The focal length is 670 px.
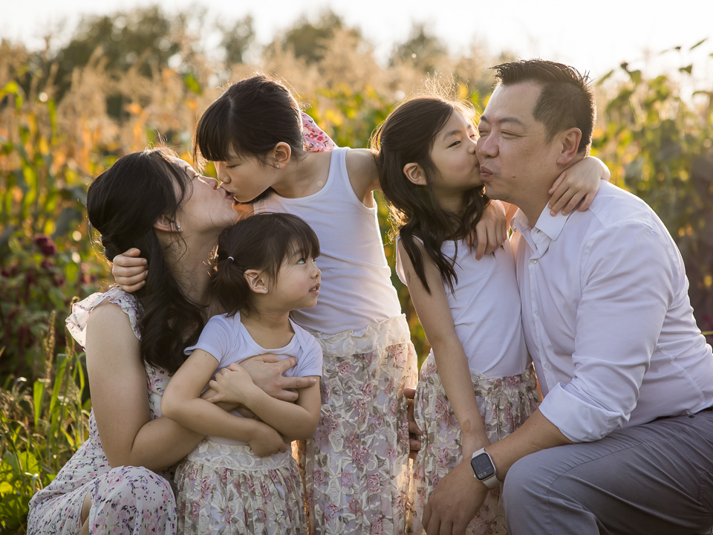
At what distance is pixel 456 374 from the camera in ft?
7.81

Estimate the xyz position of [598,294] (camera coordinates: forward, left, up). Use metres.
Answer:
(2.18, -0.79, -0.09)

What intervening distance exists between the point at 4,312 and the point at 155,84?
4.01 m

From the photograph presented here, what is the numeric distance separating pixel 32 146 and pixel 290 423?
492cm

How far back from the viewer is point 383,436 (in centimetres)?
258

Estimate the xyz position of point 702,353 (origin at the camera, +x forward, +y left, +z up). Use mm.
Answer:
(2324, -1215, -301)

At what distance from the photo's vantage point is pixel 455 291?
251 cm

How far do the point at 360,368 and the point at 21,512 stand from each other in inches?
60.5

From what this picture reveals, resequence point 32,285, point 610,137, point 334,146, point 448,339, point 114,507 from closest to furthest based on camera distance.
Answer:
point 114,507
point 448,339
point 334,146
point 32,285
point 610,137

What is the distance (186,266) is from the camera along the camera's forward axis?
8.31ft

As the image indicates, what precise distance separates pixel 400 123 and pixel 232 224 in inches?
29.5

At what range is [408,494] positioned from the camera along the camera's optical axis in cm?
271

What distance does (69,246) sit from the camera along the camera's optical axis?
5.50 metres

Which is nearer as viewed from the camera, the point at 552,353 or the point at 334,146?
the point at 552,353

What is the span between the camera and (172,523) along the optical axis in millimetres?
2156

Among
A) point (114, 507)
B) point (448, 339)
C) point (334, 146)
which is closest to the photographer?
point (114, 507)

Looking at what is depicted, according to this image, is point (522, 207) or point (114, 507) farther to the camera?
point (522, 207)

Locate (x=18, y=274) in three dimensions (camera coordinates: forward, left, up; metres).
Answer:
(4.41, 2.20, -0.05)

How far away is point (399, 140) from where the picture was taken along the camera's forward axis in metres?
2.57

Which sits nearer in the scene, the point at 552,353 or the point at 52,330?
the point at 552,353

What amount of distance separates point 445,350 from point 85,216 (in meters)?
3.90

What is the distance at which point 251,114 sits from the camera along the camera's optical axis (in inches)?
101

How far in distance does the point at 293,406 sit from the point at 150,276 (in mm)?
689
